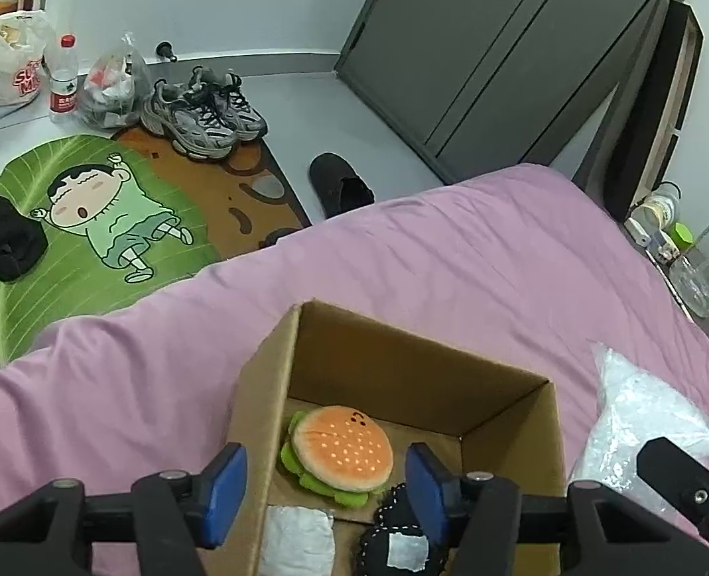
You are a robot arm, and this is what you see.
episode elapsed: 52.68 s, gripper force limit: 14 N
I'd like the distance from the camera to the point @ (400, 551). 24.2 cm
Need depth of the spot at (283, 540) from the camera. 21.4 cm
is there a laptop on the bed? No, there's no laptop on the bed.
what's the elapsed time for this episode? The elapsed time is 52.68 s.
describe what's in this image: A gripper is held over an open cardboard box with a toy burger and other items in it, on a bed with a pink-purple cover, with shoes and a cartoon mat on the floor behind.
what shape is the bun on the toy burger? The bun is round.
